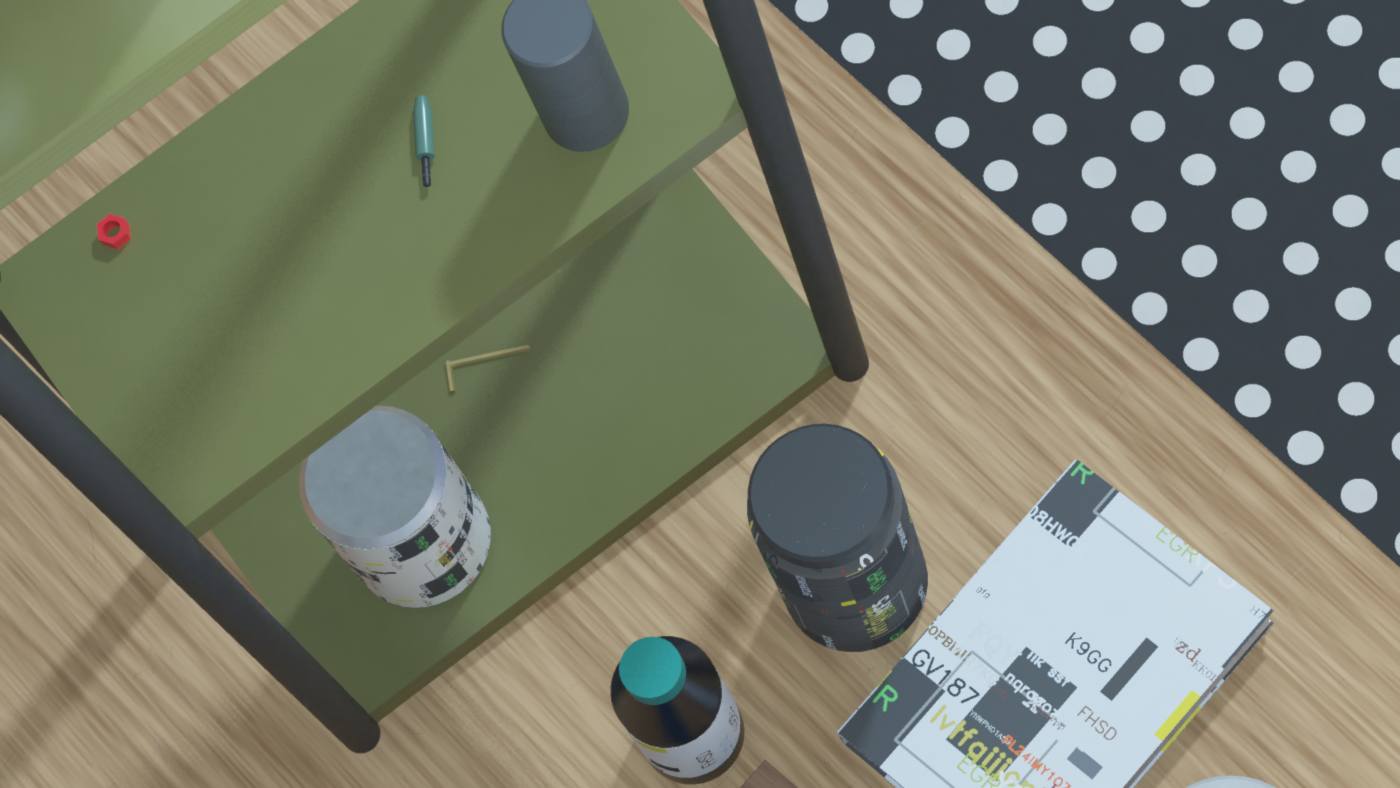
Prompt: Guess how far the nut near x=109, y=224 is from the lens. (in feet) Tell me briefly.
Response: Looks like 4.9 feet.

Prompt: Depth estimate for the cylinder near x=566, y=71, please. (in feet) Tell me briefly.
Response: Roughly 4.6 feet.

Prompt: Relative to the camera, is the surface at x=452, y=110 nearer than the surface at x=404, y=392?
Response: yes

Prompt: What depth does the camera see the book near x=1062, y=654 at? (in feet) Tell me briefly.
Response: About 5.5 feet from the camera.

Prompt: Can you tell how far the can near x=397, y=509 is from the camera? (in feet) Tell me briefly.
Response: The depth is 5.4 feet.

